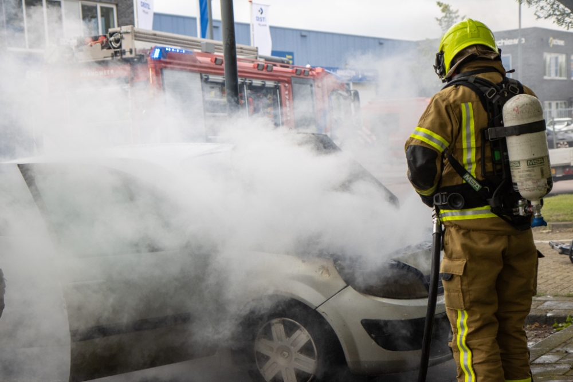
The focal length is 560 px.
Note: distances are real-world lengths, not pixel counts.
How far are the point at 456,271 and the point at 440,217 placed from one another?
0.28 m

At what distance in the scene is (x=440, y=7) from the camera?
1634 centimetres

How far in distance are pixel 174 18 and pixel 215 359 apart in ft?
64.4

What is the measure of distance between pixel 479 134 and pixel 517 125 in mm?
166

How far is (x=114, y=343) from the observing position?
2.95 meters

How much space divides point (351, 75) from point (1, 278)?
35.4 ft

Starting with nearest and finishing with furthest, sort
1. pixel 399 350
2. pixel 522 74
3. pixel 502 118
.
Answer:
pixel 502 118, pixel 399 350, pixel 522 74

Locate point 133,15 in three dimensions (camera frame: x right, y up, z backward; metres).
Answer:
(-4.65, 5.34, -17.11)

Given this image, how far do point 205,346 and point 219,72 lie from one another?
701 cm

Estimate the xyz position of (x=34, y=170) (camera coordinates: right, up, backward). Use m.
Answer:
(-1.41, 0.12, -3.15)

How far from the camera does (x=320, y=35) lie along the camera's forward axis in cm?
1916

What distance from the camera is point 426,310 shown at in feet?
9.55

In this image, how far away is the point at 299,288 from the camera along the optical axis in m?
2.90

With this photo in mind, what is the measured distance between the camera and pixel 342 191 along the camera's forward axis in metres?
3.72

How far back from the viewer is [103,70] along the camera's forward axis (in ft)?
27.7

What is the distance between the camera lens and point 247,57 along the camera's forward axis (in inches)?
428

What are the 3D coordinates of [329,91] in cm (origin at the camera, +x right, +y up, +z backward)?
(93, 217, -1228)

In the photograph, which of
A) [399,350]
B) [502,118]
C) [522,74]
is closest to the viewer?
[502,118]

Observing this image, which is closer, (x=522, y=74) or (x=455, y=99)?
(x=455, y=99)

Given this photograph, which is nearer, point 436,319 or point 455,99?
point 455,99

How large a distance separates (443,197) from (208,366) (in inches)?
73.8

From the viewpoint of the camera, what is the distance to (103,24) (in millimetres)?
16266
